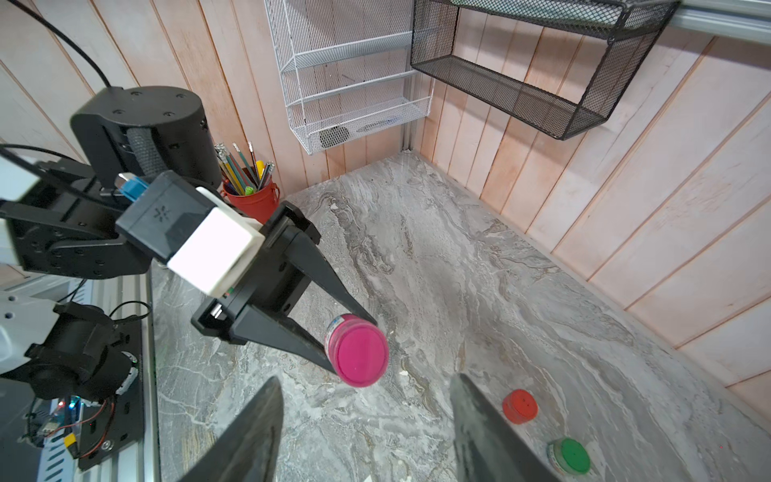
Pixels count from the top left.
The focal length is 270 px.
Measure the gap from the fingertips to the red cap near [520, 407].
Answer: Around 0.358 meters to the red cap near [520, 407].
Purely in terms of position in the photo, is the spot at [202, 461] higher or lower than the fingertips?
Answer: In the photo, the spot at [202, 461] appears lower than the fingertips.
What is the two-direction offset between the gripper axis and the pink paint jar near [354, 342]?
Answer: The in-plane displacement from the gripper axis to the pink paint jar near [354, 342] amounts to 0.010 meters to the left and 0.029 meters down.
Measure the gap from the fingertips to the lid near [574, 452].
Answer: Around 0.379 meters to the lid near [574, 452].
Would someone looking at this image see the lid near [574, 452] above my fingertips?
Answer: No.
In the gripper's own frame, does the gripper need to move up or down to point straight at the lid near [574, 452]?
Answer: To aim directly at the lid near [574, 452], the end effector must shift, in its own frame, down.
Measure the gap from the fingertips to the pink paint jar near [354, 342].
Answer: Around 0.058 meters to the pink paint jar near [354, 342].
